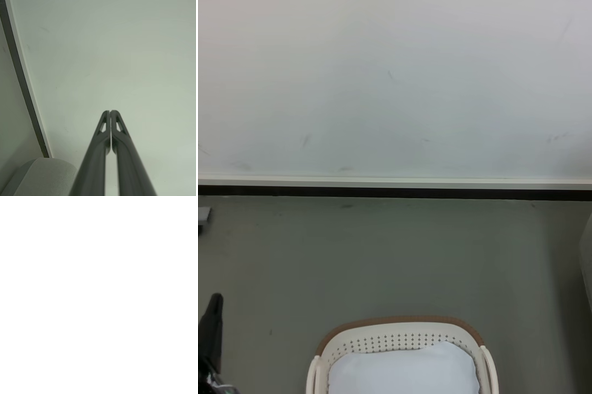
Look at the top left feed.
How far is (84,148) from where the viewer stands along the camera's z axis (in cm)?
90.5

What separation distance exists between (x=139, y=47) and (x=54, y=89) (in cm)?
47.9

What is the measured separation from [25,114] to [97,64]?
50.9cm

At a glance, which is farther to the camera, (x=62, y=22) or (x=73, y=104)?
(x=73, y=104)

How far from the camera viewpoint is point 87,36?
601 mm

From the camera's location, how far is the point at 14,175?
2.184 feet

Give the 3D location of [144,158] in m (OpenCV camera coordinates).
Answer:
(0.331, 0.429, 0.894)

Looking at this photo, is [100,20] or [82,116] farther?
[82,116]

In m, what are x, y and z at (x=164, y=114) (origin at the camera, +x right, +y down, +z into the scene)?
(0.385, 0.095, 0.730)

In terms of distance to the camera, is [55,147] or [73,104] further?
[55,147]

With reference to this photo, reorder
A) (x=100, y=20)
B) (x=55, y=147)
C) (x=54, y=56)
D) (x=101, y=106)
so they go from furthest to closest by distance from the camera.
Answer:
(x=55, y=147) → (x=101, y=106) → (x=54, y=56) → (x=100, y=20)

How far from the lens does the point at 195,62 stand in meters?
0.594

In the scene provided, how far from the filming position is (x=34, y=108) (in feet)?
2.575

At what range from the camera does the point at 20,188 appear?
1.864ft

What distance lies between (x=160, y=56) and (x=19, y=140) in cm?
84.7

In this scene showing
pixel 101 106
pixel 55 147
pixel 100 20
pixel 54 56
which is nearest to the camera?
pixel 100 20

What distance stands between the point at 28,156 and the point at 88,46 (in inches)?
28.39

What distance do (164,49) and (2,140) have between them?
0.857 metres

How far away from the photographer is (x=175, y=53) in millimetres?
589

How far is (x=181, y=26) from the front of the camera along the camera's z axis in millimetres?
542

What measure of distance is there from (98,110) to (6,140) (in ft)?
1.558

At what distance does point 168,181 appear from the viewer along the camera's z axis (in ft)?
3.242

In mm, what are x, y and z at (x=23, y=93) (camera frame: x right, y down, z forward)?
(-411, -25, 756)
